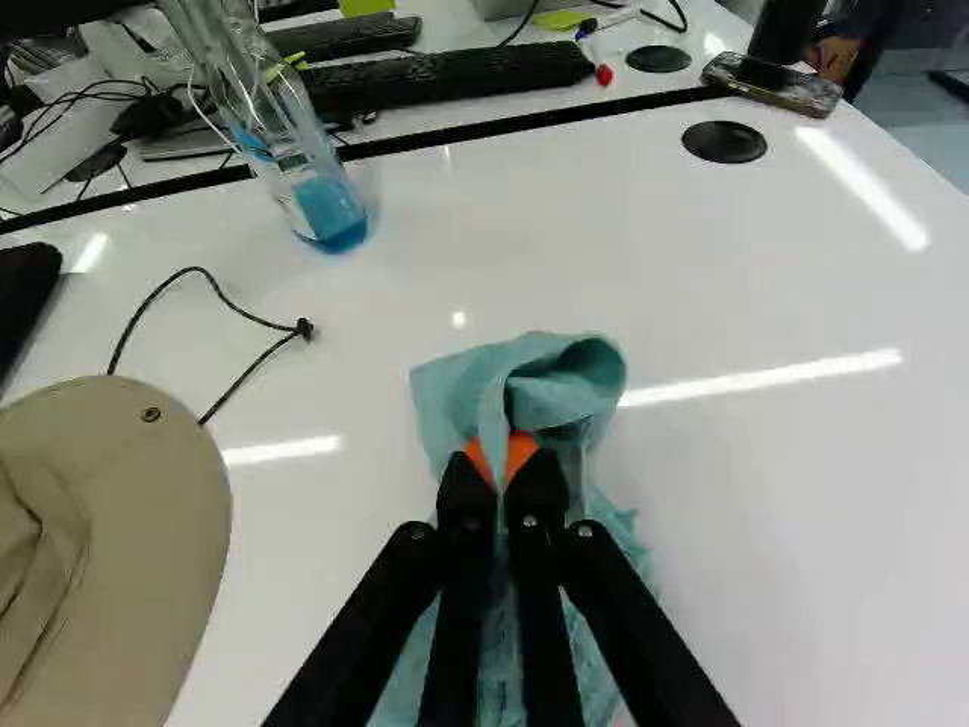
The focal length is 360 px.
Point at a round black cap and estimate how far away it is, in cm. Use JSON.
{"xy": [725, 140], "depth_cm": 40.7}
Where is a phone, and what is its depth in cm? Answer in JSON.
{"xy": [772, 84], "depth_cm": 44.3}
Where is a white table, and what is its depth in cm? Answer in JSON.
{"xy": [788, 303], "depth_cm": 28.9}
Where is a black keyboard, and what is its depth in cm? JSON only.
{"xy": [447, 78], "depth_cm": 47.8}
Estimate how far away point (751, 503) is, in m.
0.216
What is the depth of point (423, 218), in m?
0.379
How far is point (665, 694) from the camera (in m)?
0.080
